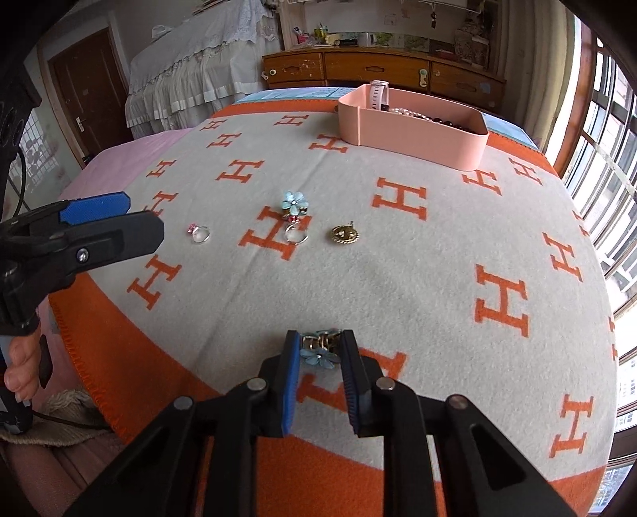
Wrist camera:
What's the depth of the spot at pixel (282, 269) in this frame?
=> 0.161 m
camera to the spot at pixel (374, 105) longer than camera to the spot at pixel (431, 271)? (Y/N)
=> Y
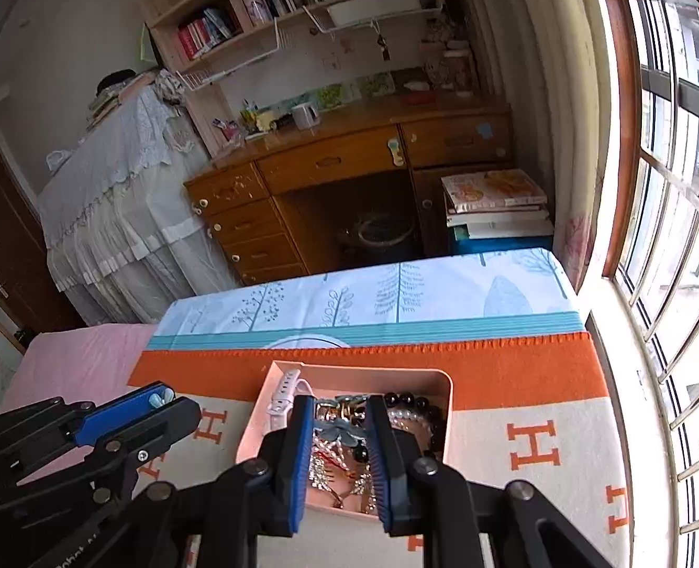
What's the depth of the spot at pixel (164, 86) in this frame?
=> 0.992 m
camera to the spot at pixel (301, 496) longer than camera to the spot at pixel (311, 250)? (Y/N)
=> N
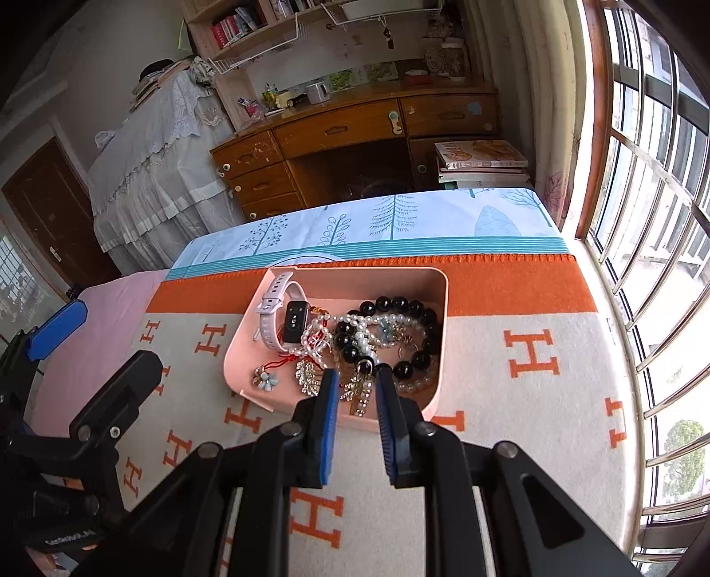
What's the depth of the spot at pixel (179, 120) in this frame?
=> 0.862 m
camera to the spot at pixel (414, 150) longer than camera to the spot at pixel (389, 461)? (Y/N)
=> Y
